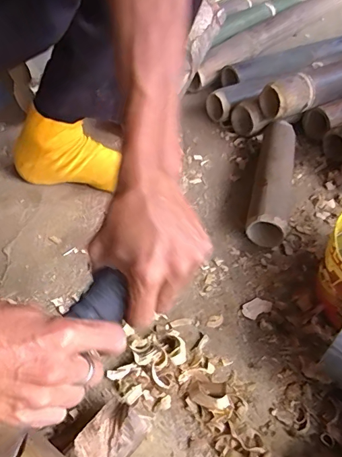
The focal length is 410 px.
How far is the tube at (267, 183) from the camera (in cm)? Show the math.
Edges: (282, 119), (264, 247)
Physical span ~ 19.3 cm
Span in pixels = sqrt((282 - 264)**2 + (247 - 119)**2) = 129 px
Distance = focal length * physical span / span in pixels = 410 * 19.3 / 129 = 61.3 cm
